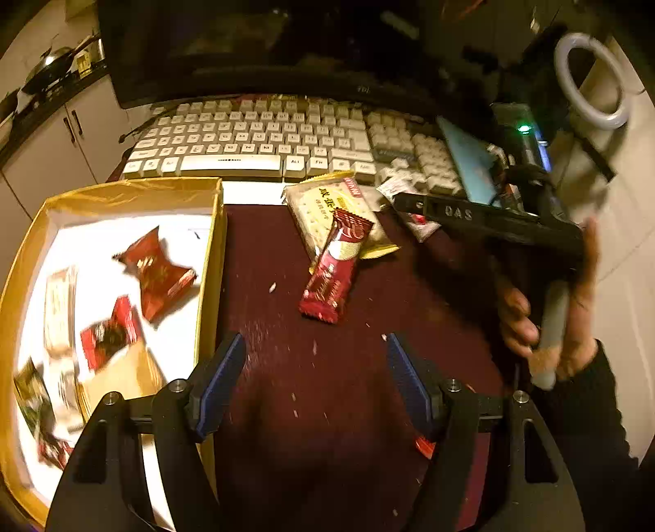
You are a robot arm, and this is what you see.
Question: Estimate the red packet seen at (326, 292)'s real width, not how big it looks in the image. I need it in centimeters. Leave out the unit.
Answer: 2.7

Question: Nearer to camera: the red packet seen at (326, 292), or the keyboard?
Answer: red packet

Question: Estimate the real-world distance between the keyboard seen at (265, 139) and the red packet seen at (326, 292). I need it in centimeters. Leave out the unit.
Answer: 18.0

